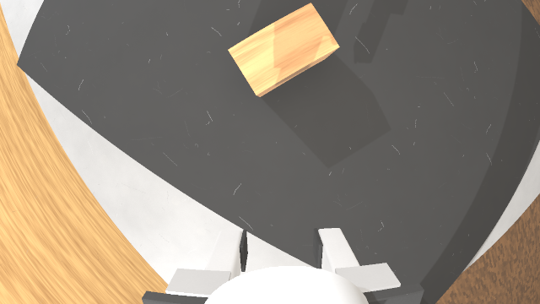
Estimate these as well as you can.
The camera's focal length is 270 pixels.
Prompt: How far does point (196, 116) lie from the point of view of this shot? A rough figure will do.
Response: 25cm

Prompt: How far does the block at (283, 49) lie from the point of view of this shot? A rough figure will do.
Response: 18cm

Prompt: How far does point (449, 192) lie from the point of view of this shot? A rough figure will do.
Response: 26cm

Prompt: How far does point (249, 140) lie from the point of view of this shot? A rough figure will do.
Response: 25cm

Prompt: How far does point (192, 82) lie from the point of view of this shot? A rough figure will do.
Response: 24cm

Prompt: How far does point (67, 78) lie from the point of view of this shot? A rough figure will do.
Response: 24cm

